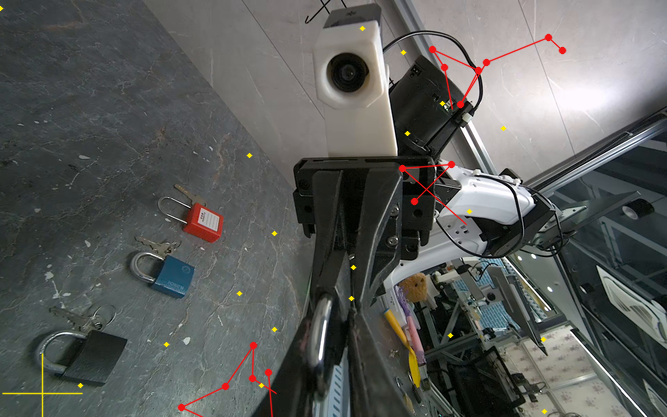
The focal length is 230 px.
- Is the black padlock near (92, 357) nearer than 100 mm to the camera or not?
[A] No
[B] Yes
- A
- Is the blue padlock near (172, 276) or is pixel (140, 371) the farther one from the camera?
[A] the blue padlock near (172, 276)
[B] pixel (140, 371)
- A
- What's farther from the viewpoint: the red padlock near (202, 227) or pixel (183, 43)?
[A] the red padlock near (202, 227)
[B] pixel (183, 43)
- B
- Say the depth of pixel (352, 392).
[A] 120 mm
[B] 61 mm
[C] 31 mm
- B
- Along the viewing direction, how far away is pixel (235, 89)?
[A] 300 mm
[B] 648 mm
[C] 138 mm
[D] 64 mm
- B
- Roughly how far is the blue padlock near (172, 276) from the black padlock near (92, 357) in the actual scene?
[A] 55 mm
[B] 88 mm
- B
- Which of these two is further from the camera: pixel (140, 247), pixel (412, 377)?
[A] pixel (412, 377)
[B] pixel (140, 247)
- A
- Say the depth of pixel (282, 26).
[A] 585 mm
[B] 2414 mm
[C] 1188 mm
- A
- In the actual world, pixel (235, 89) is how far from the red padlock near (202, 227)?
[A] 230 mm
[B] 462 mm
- B
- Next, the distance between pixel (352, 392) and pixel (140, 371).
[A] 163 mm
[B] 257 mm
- B
